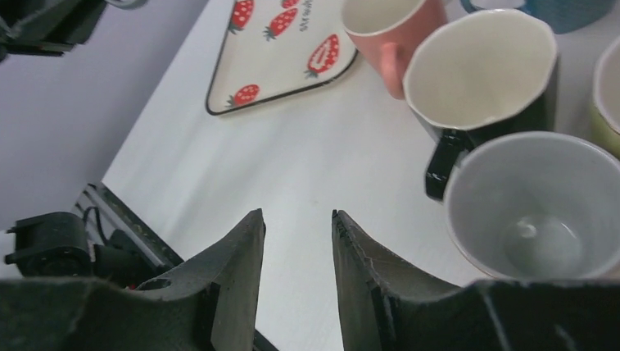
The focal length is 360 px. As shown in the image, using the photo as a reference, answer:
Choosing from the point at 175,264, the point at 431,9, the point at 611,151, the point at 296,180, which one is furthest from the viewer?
the point at 175,264

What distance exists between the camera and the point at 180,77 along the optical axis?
0.660 m

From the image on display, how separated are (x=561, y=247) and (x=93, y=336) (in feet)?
0.952

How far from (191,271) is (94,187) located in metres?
0.740

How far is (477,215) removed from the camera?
8.65 inches

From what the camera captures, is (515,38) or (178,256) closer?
(515,38)

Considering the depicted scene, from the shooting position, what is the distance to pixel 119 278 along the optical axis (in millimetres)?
459

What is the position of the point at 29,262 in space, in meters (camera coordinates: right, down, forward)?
(-0.304, 0.094, 0.371)

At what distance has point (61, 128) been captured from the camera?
0.651 m

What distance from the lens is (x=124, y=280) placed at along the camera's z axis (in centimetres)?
46.4

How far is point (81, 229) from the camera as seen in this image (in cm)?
43.5

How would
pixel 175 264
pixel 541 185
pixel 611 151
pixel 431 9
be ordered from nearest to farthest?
pixel 611 151, pixel 541 185, pixel 431 9, pixel 175 264

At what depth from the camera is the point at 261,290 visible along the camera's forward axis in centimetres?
37.0

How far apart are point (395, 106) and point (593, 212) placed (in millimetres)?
206

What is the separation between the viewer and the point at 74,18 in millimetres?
253

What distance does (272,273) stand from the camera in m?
0.372

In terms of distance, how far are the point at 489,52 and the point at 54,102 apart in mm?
712

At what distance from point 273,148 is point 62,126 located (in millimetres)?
474

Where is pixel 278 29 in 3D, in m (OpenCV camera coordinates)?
(-0.048, -0.224, 0.540)

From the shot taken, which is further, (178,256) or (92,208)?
(92,208)

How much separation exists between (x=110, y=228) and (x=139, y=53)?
36.0 centimetres

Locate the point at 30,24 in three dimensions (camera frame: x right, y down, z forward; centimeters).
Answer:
(-18.6, -10.1, 22.9)

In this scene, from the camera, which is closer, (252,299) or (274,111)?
(252,299)
